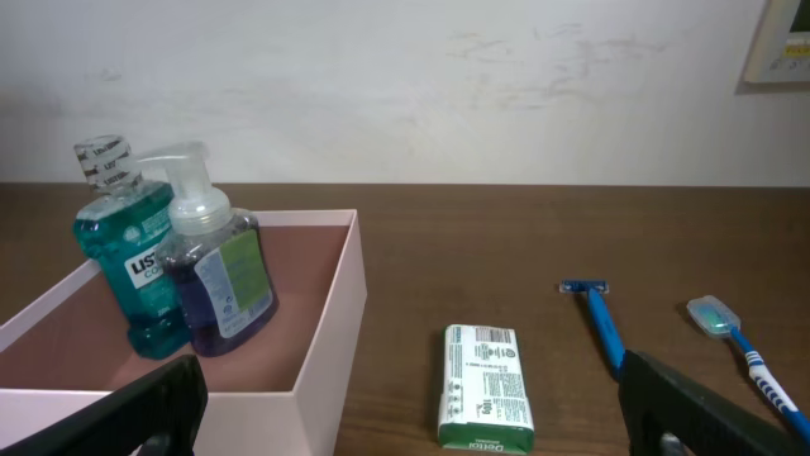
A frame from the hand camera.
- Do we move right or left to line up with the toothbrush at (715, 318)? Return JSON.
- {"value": "right"}
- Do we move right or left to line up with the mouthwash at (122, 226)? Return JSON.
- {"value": "left"}
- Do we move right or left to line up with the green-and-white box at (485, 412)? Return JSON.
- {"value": "right"}
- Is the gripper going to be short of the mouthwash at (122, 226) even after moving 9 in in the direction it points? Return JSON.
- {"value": false}
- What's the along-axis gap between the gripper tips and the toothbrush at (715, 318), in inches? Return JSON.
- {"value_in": 7.8}
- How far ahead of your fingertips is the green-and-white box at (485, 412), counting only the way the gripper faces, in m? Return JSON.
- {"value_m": 0.107}
